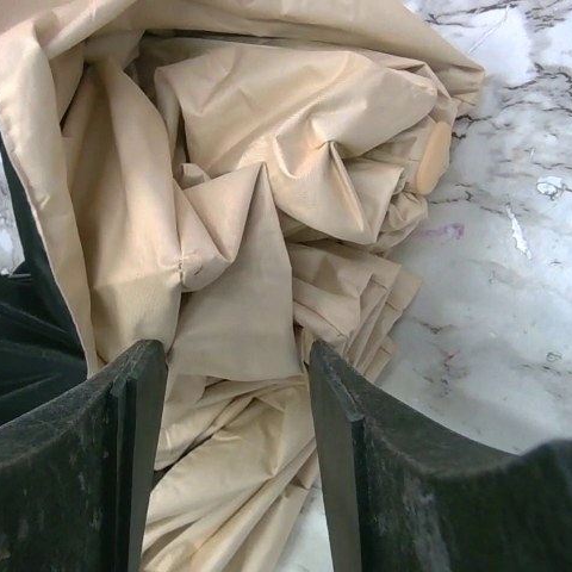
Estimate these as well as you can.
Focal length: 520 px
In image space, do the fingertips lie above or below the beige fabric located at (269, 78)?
Below.
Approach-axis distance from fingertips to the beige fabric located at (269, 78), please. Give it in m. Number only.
0.057
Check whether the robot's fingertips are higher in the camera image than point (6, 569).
Yes.
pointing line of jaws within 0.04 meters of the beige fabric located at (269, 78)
No.
